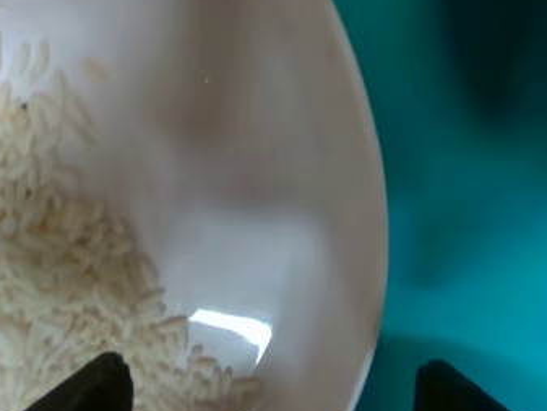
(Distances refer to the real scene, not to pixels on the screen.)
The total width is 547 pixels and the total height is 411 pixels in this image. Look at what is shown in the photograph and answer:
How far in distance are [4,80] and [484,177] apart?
9.2cm

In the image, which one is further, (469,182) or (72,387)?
(469,182)

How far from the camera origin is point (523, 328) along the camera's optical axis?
11.8cm

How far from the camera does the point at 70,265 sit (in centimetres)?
10.1

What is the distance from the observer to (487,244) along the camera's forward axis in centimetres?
11.1

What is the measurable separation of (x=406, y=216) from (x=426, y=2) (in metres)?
0.042

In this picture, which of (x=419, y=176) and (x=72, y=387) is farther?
(x=419, y=176)

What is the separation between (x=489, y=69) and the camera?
98 mm

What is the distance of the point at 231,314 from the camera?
0.103 m

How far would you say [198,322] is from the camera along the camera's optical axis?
106 millimetres

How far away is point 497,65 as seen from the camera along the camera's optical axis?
0.097 meters

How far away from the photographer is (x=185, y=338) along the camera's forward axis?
108 millimetres

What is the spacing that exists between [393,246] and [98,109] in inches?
2.56

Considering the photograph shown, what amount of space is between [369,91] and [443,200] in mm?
28

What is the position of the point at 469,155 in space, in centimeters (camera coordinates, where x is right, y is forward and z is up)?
(3.9, 10.4, 1.0)

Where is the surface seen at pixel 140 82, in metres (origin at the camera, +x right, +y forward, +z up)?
(-0.023, 0.089, 0.021)

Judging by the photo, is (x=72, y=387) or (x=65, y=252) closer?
(x=72, y=387)

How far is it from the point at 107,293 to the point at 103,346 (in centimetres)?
1.2

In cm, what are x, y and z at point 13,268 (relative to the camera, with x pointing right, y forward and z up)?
(-4.9, 9.9, -1.2)

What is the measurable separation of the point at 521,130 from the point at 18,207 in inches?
3.79

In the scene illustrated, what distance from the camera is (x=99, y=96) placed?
9.1 centimetres
